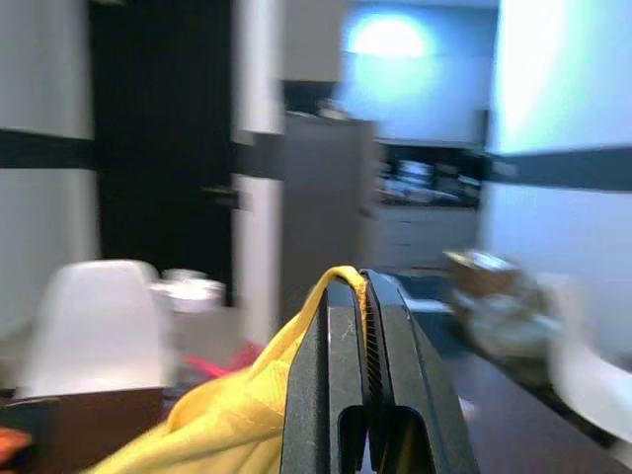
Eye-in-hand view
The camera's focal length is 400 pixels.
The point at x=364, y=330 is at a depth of 87 millimetres.
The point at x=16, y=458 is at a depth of 515 millimetres.
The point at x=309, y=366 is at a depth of 76 millimetres.
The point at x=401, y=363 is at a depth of 74 millimetres.
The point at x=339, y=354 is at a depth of 77 millimetres.
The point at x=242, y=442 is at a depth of 104 millimetres.
